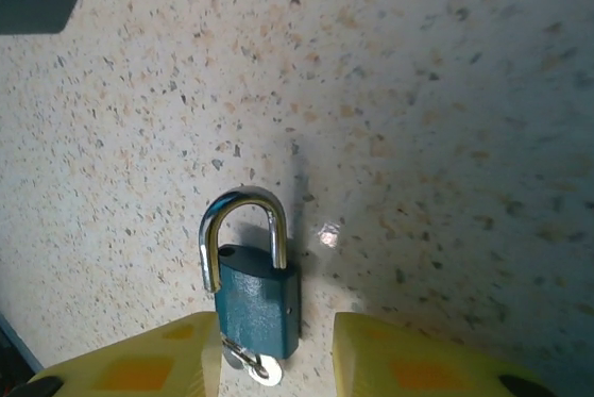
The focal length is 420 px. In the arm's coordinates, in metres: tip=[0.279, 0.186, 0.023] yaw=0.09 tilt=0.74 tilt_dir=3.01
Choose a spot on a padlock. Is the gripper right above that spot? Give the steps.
Padlock: pixel (258, 302)
Where the gripper would land: (310, 308)
Offset right in the image ≈ -0.011 m
Offset up in the image ≈ 0.000 m
Image right, in the arm's axes = (cos(yaw), sin(yaw)) = (cos(0.09), sin(0.09)) = (0.996, 0.090)
Image up, in the arm's axes = (-sin(yaw), cos(yaw)) = (-0.090, 0.996)
Move = offset right × image right + offset up × image up = -0.011 × (0.996, 0.090) + 0.000 × (-0.090, 0.996) = (-0.011, -0.001) m
New position = tip + move = (0.279, 0.186) + (-0.011, -0.001) = (0.268, 0.185) m
Length of the move = √((-0.011)² + (-0.001)²) = 0.011 m
Lined up (within 0.02 m)? 0.011 < 0.02, so yes
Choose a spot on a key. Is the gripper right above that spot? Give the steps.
Key: pixel (260, 366)
Where the gripper would land: (310, 308)
Offset right in the image ≈ -0.015 m
Offset up in the image ≈ -0.026 m
Image right, in the arm's axes = (cos(yaw), sin(yaw)) = (cos(0.09), sin(0.09)) = (0.996, 0.090)
Image up, in the arm's axes = (-sin(yaw), cos(yaw)) = (-0.090, 0.996)
Move = offset right × image right + offset up × image up = -0.015 × (0.996, 0.090) + (-0.026) × (-0.090, 0.996) = (-0.013, -0.027) m
New position = tip + move = (0.279, 0.186) + (-0.013, -0.027) = (0.266, 0.159) m
Length of the move = √((-0.013)² + (-0.027)²) = 0.030 m
Lined up (within 0.02 m)? 0.030 ≥ 0.02, so no
